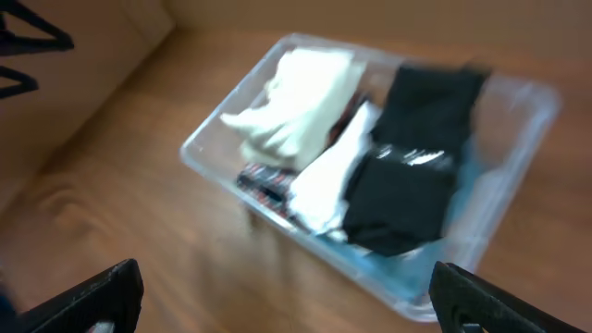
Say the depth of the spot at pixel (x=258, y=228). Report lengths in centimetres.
48.4 cm.
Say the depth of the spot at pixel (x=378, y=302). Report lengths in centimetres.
37.5 cm.
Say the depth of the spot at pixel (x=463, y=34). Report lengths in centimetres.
53.0 cm.
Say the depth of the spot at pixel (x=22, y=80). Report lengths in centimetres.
35.3 cm.
